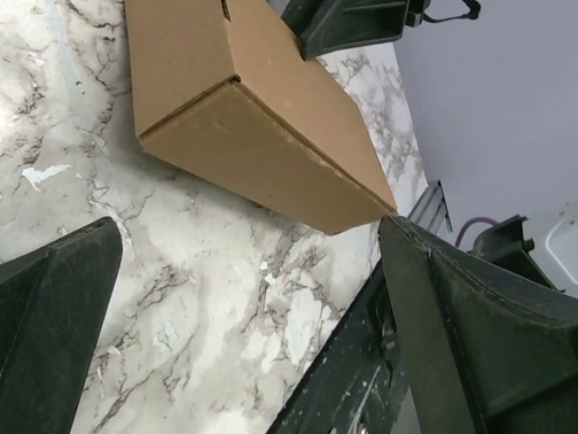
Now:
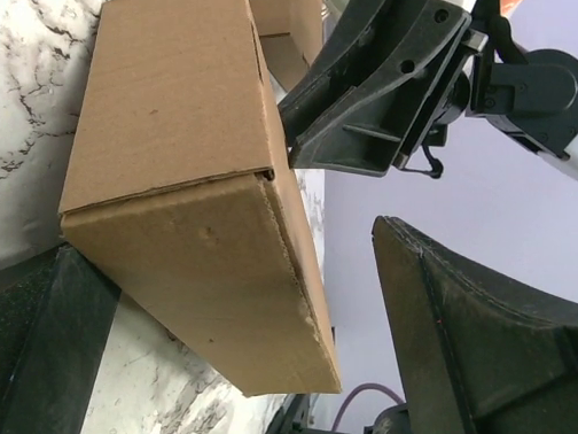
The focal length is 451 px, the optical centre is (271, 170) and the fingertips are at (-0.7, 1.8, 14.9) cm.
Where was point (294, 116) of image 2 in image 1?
[299, 15]
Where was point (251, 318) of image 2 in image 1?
[285, 175]
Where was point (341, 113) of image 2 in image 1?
[334, 1]
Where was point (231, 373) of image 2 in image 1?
[301, 219]
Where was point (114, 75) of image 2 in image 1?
[142, 43]
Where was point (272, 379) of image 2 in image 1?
[335, 216]
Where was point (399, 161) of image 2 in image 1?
[412, 20]
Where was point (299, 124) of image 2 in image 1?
[306, 21]
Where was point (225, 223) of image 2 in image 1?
[226, 115]
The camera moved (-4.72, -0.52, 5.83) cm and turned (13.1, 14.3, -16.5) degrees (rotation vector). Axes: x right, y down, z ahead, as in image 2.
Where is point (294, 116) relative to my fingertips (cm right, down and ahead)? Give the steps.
Match in image 1: (299, 15)
Lens distortion: small
Without the rotation = (299, 15) rotated by (-13.1, -14.3, 16.5) degrees = (215, 120)
Shift in x = 215 − 294 = -79 px
Pixels from centre = 215 − 271 = -56 px
Depth = (focal length × move right − pixels from centre × move ahead) ÷ shift = (451 × (-4.72) − (-56) × 5.83) ÷ (-79) = (-2128.72 − (-326.48)) ÷ (-79) = -1802.24 ÷ (-79) = 22.8 cm
Right of the camera = (x − centre x) × depth ÷ focal length = (294 − 271) × 22.8 ÷ 451 = 1.2 cm
Down from the camera = (y − centre y) × depth ÷ focal length = (116 − 170) × 22.8 ÷ 451 = -2.7 cm
From the fingertips = (right, down, depth) − fingertips = (1.2, -2.7, 22.8) − (-0.7, 1.8, 14.9) = (1.9, -4.5, 7.9) cm
Between the fingers? no
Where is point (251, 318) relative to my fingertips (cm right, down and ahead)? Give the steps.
Match in image 1: (285, 175)
Lens distortion: small
Without the rotation = (285, 175) rotated by (-13.1, -14.3, 16.5) degrees = (153, 268)
Shift in x = 153 − 251 = -98 px
Pixels from centre = 153 − 271 = -118 px
Depth = (focal length × move right − pixels from centre × move ahead) ÷ shift = (451 × (-4.72) − (-118) × 5.83) ÷ (-98) = (-2128.72 − (-687.94)) ÷ (-98) = -1440.78 ÷ (-98) = 14.7 cm
Right of the camera = (x − centre x) × depth ÷ focal length = (251 − 271) × 14.7 ÷ 451 = -0.7 cm
Down from the camera = (y − centre y) × depth ÷ focal length = (318 − 170) × 14.7 ÷ 451 = 4.8 cm
From the fingertips = (right, down, depth) − fingertips = (-0.7, 4.8, 14.7) − (-0.7, 1.8, 14.9) = (0.0, 3.0, -0.2) cm
Between the fingers? maybe
